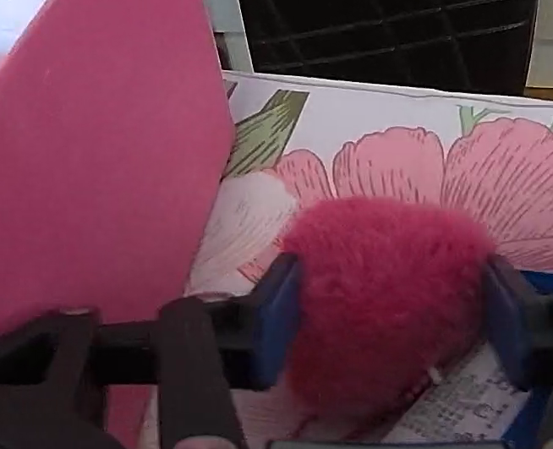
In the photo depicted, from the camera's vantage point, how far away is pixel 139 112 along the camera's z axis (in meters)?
0.146

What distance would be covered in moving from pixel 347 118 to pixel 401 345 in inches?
4.16

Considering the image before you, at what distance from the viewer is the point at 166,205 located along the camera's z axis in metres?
0.171

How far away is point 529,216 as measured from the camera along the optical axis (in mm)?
187

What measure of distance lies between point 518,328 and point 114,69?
9.6cm

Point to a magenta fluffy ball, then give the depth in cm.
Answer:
[388, 278], 13.2 cm

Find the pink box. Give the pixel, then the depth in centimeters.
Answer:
(84, 109), 12.2 centimeters

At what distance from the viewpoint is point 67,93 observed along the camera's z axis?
4.53 inches

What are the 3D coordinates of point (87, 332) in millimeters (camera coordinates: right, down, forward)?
(-31, 18, 98)

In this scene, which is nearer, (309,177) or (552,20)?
(309,177)

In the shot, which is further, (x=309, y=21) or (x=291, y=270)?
(x=309, y=21)

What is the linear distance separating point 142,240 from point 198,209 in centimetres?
3.7

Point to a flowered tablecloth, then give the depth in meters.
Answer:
[549,160], 0.197 meters

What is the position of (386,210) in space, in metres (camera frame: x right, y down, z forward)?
(0.024, -0.003, 0.138)

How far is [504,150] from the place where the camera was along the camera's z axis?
20.2 centimetres

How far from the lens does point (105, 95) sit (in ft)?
0.423

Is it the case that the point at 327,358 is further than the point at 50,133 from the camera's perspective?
Yes

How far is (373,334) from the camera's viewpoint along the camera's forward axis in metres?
0.135

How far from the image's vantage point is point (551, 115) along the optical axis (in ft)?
0.682
